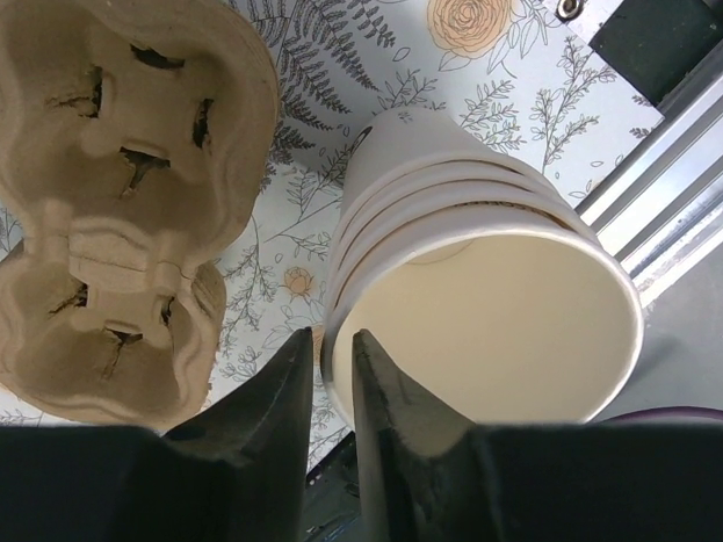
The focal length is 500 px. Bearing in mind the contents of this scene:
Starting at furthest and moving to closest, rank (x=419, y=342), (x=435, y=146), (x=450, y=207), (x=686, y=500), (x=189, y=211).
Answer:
(x=189, y=211)
(x=419, y=342)
(x=435, y=146)
(x=450, y=207)
(x=686, y=500)

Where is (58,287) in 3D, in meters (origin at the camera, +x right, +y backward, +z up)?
(-0.151, -0.241, -0.008)

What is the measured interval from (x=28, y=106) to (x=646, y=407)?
446 millimetres

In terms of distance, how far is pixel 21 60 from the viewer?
6.60 inches

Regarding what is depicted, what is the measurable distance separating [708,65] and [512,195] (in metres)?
0.213

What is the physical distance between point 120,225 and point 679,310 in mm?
352

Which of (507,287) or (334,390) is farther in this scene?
(507,287)

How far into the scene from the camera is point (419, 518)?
0.054m

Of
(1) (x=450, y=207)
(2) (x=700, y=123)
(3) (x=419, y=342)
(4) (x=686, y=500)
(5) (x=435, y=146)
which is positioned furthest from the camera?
(2) (x=700, y=123)

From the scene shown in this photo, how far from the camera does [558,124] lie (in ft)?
0.901

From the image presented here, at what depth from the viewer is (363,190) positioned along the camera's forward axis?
0.576ft

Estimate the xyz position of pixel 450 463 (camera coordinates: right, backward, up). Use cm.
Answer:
(0.7, -4.2, -1.6)

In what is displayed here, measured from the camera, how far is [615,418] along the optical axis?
1.316 feet

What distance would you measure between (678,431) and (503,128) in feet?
0.851

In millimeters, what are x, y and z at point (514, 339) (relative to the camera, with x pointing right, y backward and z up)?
(55, -185, -25)

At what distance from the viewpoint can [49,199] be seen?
0.645 ft

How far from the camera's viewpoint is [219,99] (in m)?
0.205

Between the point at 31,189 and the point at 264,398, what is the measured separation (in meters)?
0.162

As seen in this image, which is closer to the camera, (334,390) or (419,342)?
(334,390)

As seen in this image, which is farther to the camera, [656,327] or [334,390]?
[656,327]

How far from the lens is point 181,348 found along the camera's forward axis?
0.794ft

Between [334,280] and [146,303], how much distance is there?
164mm

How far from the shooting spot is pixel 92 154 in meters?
0.219
